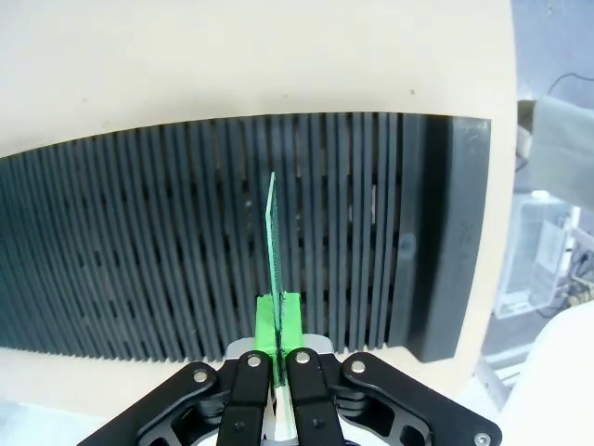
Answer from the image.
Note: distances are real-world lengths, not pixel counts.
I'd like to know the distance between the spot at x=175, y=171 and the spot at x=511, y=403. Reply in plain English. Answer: Approximately 492 mm.
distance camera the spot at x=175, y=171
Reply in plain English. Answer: Around 190 mm.
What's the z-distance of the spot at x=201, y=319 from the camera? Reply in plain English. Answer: The spot at x=201, y=319 sits about 227 mm away.
